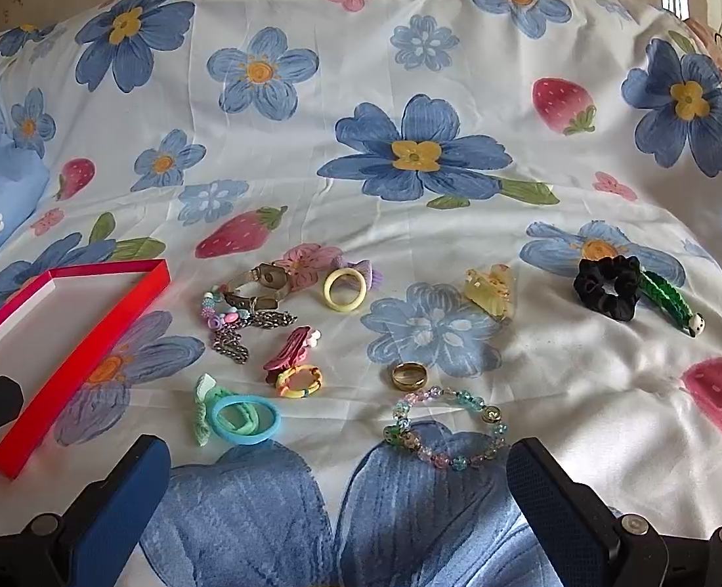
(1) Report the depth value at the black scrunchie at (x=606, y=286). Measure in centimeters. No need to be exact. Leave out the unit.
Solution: 30
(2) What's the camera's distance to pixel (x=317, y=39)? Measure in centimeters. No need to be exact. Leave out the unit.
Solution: 57
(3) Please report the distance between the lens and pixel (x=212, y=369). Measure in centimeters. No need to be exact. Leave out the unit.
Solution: 27
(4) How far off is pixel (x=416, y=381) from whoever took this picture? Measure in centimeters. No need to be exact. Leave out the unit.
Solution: 25
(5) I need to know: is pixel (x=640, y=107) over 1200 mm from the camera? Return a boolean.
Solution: false
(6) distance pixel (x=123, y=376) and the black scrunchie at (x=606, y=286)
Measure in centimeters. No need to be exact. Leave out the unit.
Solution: 41
